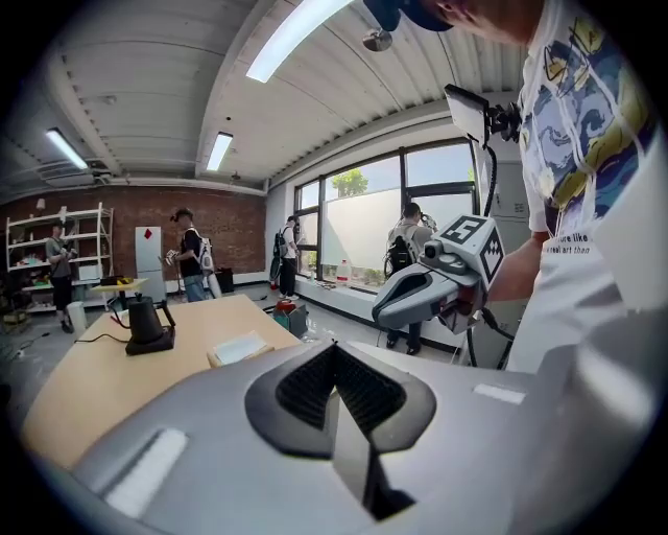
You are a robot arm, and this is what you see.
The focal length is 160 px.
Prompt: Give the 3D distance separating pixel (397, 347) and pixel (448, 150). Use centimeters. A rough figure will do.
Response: About 256 cm.

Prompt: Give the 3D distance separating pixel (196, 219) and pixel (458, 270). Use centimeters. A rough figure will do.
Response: About 444 cm.

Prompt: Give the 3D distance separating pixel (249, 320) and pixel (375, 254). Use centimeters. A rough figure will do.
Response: About 205 cm.

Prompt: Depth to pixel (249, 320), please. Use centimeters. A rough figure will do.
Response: About 71 cm.

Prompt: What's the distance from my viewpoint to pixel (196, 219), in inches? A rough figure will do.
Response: About 114 in.

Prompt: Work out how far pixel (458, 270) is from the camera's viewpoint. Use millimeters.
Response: About 164 mm.

